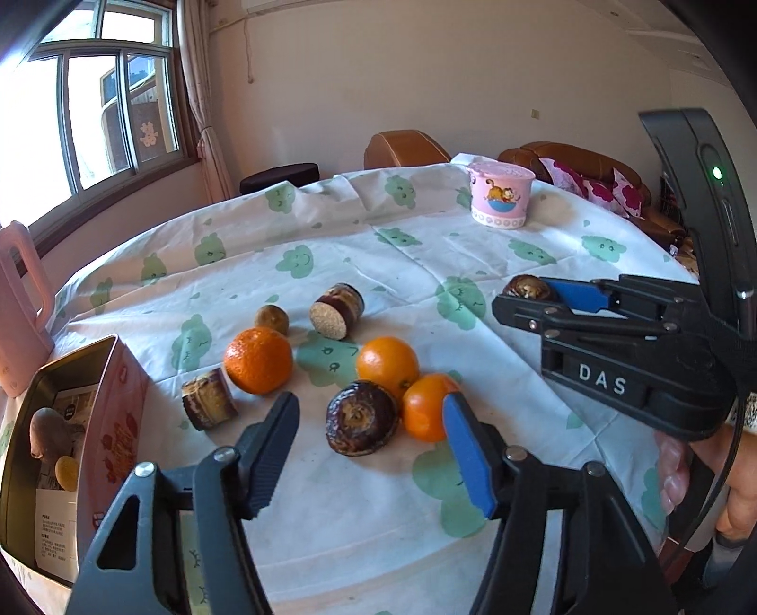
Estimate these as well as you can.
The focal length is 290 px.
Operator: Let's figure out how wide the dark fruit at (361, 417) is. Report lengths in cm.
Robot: 3.8
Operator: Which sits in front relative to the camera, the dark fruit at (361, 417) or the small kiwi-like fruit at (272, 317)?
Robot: dark fruit
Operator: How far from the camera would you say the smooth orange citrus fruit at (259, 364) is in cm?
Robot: 16.3
